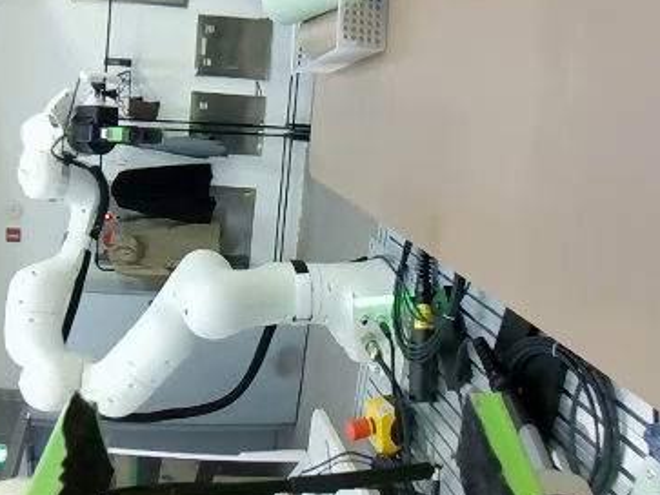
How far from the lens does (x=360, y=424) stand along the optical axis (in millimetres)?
1100

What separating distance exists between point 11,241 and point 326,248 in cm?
217.8

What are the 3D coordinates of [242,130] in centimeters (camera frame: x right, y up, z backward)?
(-59.4, 80.2, -443.5)

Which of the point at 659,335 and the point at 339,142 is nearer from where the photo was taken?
the point at 659,335

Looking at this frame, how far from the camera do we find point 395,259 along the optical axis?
1181mm

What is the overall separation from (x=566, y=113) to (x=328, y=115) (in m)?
0.699

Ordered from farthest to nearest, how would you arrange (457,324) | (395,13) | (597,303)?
(457,324)
(395,13)
(597,303)

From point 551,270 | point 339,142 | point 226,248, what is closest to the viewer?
point 551,270

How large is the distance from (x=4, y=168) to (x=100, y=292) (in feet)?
3.600

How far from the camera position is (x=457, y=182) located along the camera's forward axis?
68.4 cm

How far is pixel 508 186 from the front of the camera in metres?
0.587

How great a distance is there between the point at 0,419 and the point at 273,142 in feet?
9.643

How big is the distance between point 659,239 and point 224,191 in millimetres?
4296

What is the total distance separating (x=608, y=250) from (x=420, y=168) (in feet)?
1.154

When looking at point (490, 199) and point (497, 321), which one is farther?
point (497, 321)

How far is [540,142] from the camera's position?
53.5cm

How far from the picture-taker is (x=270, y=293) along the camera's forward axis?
108.4cm

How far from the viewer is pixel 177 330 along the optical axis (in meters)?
1.051

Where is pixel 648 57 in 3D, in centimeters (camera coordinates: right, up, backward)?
(22.0, 12.6, -40.3)

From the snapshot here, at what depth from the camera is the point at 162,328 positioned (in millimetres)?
1050

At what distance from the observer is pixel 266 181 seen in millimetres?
4620

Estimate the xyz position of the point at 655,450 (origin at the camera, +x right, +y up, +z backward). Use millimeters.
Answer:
(307, -192, -548)

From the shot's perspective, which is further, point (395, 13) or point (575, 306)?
point (395, 13)
